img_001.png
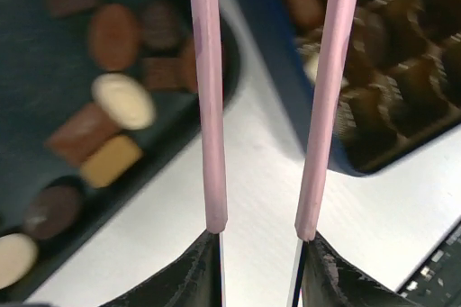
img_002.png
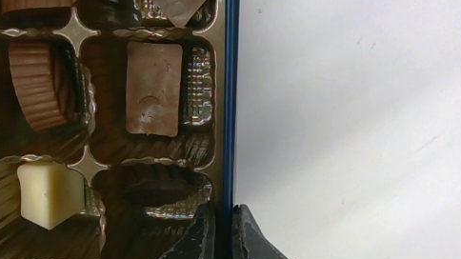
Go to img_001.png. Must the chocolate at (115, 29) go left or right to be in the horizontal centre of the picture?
right
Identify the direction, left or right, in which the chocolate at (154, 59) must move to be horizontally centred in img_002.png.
right
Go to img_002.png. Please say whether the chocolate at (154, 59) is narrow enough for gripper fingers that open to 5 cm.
yes
